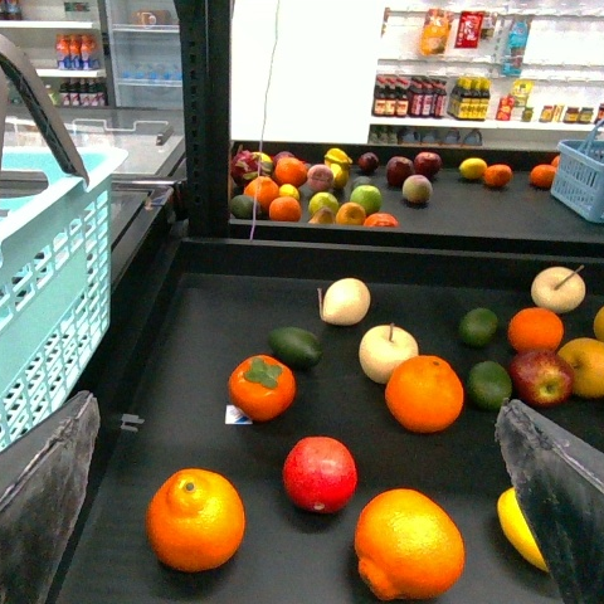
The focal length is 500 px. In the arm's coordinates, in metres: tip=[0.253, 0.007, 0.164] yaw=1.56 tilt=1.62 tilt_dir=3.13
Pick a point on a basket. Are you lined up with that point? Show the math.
Basket: pixel (3, 327)
Going straight down, the gripper lands: below the picture
Offset right in the picture ≈ -0.173 m
Offset up in the picture ≈ 0.216 m
Picture right, in the arm's axes = (cos(yaw), sin(yaw)) = (cos(1.56), sin(1.56)) = (0.011, 1.000)
Picture up, in the arm's axes = (-sin(yaw), cos(yaw)) = (-1.000, 0.011)
Move = offset right × picture right + offset up × picture up = -0.173 × (0.011, 1.000) + 0.216 × (-1.000, 0.011) = (-0.218, -0.171) m
New position = tip + move = (0.253, 0.007) + (-0.218, -0.171) = (0.035, -0.164) m
Distance to move = √((-0.218)² + (-0.171)²) = 0.277 m
Lined up (within 0.02 m)? 0.277 ≥ 0.02, so no
